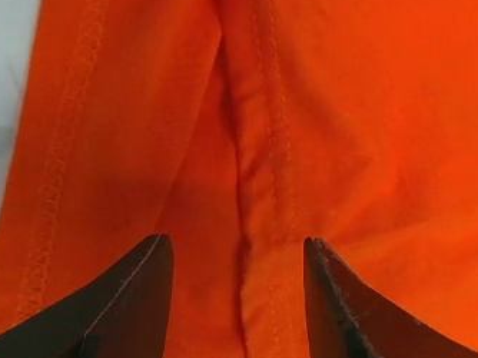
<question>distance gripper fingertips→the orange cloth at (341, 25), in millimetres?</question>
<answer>83 mm</answer>
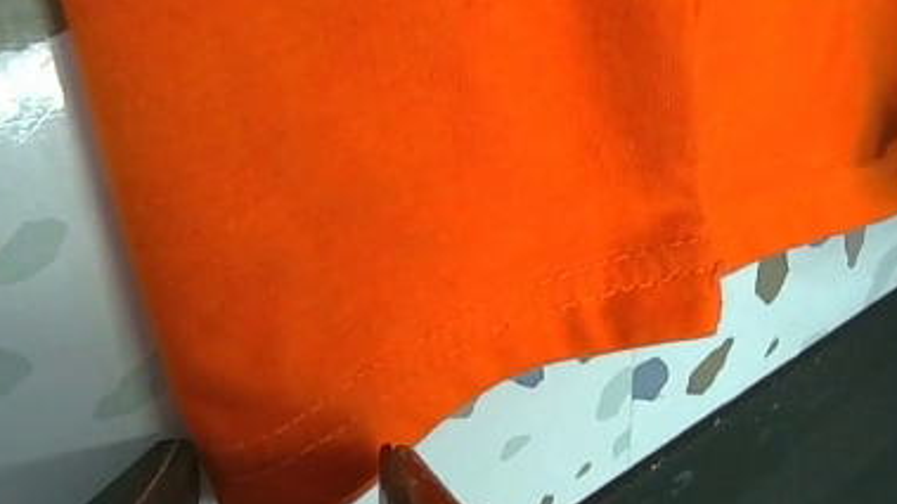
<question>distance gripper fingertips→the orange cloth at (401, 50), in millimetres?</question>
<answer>66 mm</answer>
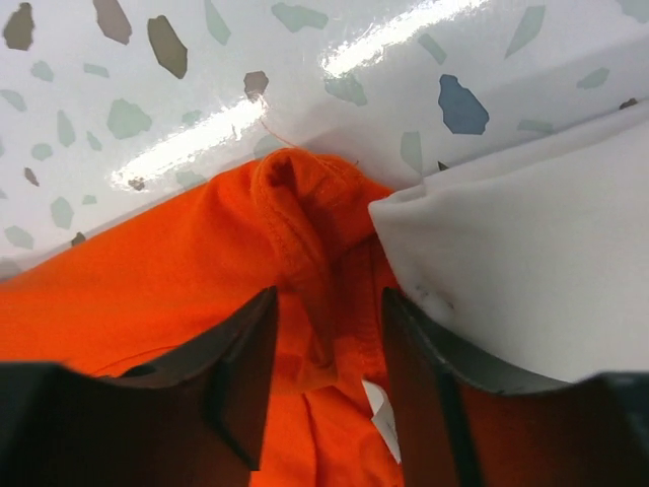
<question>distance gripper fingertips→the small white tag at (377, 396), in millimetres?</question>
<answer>53 mm</answer>
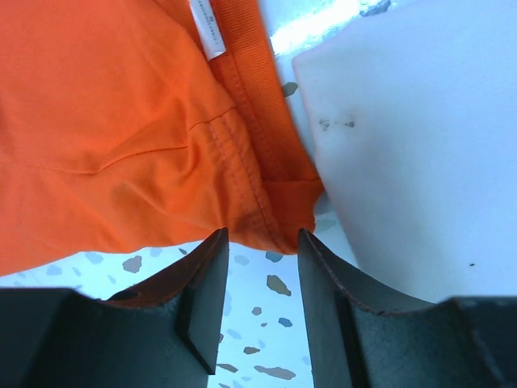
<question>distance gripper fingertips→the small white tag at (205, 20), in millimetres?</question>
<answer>99 mm</answer>
